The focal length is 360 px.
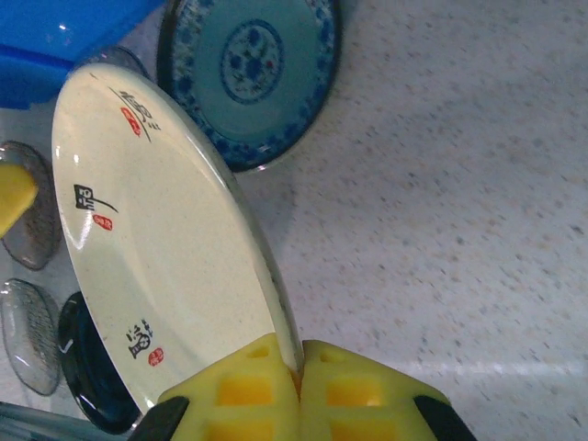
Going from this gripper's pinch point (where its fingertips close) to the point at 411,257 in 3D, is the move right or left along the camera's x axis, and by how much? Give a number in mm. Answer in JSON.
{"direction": "right", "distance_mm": 65}

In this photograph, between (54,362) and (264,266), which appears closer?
(264,266)

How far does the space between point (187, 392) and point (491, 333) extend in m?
0.177

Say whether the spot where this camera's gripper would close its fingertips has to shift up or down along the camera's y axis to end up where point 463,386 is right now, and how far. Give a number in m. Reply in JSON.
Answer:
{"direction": "down", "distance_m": 0.056}

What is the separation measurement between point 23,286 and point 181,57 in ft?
1.306

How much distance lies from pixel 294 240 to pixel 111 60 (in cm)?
23.3

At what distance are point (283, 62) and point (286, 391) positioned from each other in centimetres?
21.1

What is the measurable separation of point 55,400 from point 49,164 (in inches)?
12.17

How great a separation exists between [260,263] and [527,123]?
0.535 ft

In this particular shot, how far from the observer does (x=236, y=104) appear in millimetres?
251

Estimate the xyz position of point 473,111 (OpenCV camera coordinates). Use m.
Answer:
(0.090, -0.057, 0.181)

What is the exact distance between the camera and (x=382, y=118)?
205 mm

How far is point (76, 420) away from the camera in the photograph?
446 mm

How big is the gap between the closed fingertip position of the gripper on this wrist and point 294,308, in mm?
160

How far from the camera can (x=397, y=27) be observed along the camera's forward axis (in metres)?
0.194

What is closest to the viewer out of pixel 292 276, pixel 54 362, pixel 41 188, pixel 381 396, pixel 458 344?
pixel 381 396

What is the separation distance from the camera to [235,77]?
25.0 centimetres

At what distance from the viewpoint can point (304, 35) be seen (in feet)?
0.714

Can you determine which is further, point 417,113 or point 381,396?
point 417,113

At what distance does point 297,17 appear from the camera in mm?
219

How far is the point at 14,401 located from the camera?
1.784ft

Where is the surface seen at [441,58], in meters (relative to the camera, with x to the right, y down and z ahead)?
(0.076, -0.086, 0.185)

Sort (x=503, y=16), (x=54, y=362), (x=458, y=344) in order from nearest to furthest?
(x=503, y=16), (x=458, y=344), (x=54, y=362)

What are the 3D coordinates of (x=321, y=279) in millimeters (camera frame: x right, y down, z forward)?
(17, 37, 238)

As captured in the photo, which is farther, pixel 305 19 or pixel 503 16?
pixel 305 19

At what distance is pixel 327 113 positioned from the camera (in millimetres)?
221

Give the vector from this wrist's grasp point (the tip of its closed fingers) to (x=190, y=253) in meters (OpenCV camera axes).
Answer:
(-0.039, -0.024, 0.035)
